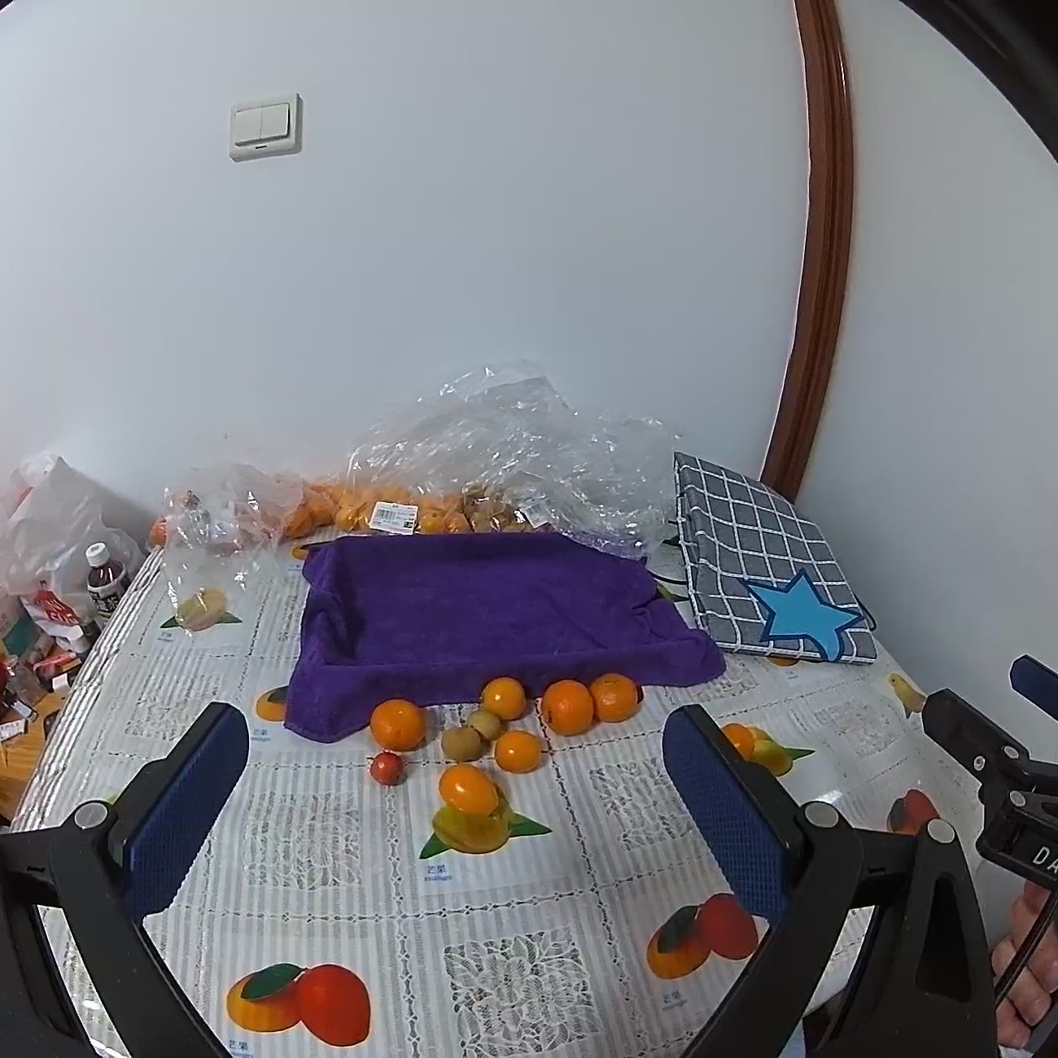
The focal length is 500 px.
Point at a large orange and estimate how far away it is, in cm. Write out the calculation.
Position in the image: (566, 703)
Edges: (567, 679), (567, 735)
Apparent size = 735 - 679 = 56 px
Actual size ≈ 4.3 cm
Distance = focal length · actual size / apparent size = 500 · 4.3 / 56 = 38.4 cm
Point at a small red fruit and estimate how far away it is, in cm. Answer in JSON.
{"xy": [384, 769], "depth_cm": 32.3}
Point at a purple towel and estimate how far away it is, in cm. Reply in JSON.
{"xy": [421, 618], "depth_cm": 48.3}
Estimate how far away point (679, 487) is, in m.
0.633
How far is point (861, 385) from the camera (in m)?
0.538
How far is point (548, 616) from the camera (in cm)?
49.4
